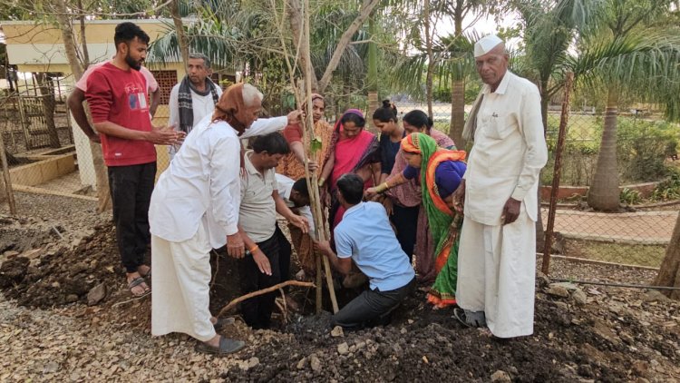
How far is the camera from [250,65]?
693cm

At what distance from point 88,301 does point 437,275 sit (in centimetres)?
252

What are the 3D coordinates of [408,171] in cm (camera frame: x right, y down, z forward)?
(51, -15, 334)

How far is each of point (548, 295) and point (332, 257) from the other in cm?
164

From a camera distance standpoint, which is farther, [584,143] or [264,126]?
[584,143]

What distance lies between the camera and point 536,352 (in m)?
2.48

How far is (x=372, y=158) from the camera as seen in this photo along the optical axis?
3.80 m

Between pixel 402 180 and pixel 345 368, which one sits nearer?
pixel 345 368

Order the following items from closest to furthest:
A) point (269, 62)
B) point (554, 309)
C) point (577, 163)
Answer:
point (554, 309) < point (269, 62) < point (577, 163)

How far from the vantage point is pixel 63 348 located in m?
2.66

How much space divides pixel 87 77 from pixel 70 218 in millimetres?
3145

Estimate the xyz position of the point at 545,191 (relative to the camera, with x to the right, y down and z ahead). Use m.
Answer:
(3.87, 0.01, 8.44)

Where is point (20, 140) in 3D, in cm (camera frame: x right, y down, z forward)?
(-835, -134, 1170)

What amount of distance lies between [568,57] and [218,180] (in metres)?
4.78

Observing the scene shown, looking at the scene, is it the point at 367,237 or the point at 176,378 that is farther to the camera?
the point at 367,237

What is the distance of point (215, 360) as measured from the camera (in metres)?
2.52

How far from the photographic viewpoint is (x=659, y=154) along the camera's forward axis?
29.9 feet

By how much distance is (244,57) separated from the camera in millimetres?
5562

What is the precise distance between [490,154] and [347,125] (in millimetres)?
1397

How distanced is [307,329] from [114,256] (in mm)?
1933

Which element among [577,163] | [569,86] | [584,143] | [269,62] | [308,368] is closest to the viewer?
[308,368]

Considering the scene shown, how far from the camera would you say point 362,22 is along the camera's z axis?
367cm

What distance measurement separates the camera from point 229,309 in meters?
3.17
